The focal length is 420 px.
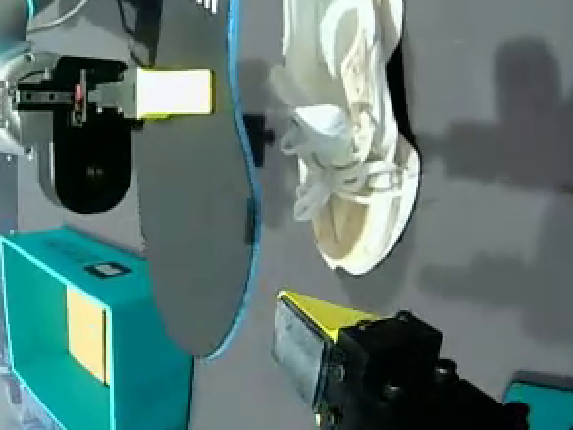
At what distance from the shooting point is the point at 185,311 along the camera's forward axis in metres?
0.219

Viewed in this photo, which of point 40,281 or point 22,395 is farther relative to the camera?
point 22,395

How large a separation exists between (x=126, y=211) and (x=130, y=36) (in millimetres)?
273

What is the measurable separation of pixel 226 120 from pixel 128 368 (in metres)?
0.387

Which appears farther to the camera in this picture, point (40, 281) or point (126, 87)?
point (40, 281)

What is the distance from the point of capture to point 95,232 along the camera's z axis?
66.6 cm

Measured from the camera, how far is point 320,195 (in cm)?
34.1

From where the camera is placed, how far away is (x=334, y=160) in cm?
30.5

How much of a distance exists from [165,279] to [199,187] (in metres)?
0.060

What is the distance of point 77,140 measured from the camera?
0.249 meters

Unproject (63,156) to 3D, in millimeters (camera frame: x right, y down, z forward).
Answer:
(-146, -37, 244)

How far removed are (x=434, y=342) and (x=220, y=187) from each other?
0.140 metres

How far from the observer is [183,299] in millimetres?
219

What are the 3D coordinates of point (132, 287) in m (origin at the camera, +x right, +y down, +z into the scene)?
(-0.186, 0.094, 0.489)

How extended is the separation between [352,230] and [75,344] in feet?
2.187

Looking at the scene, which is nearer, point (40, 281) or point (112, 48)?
point (112, 48)

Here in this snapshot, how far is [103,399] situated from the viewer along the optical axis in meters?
0.647

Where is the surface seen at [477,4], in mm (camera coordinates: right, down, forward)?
(185, -166, 308)

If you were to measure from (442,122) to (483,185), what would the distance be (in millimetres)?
66

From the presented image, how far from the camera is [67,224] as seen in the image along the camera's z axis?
720 millimetres

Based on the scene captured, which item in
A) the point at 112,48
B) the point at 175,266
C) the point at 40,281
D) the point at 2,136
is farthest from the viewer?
the point at 40,281

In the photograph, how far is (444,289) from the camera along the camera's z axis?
1.215 ft

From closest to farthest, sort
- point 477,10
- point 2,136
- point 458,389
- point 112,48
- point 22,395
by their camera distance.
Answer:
point 458,389, point 2,136, point 477,10, point 112,48, point 22,395
